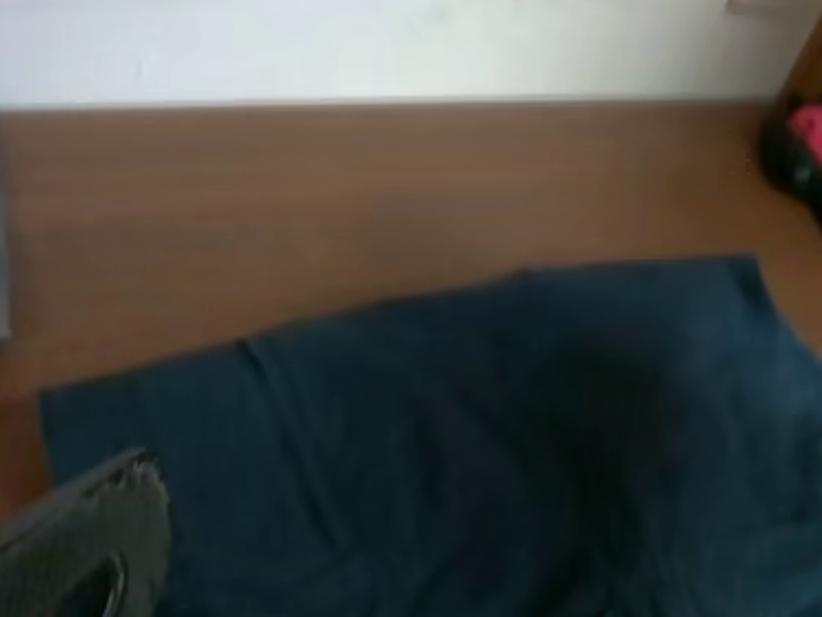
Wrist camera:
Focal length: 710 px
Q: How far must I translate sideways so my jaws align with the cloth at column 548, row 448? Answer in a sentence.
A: Lining my fingers up with the cloth at column 548, row 448 takes a sideways move of 0.019 m right.
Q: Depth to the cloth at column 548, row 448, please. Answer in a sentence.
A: The depth of the cloth at column 548, row 448 is 0.389 m.
